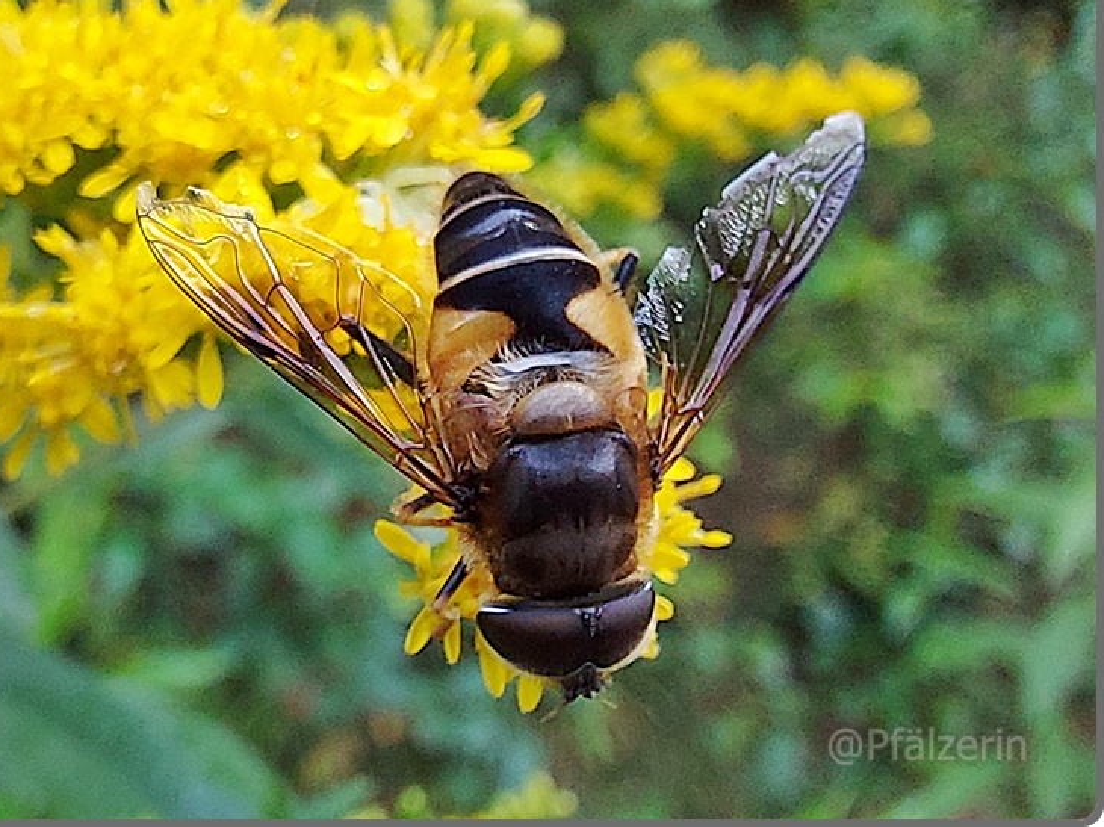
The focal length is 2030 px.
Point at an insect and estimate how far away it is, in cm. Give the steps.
Position in the image: (525, 372)
Endpoints: (186, 294), (725, 378)
Apparent span = sqrt((725 - 186)^2 + (378 - 294)^2) = 546 px
Real span ≈ 1.3 cm
Depth = focal length * real span / apparent span = 2030 * 1.3 / 546 = 4.8 cm
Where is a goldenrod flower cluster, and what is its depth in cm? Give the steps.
Position in the image: (717, 121)
Endpoints: (533, 173), (914, 79)
Apparent span = sqrt((914 - 533)^2 + (173 - 79)^2) = 392 px
Real span ≈ 1.5 cm
Depth = focal length * real span / apparent span = 2030 * 1.5 / 392 = 7.8 cm
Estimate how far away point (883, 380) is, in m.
0.085
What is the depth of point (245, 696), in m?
0.082
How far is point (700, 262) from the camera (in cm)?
5.0
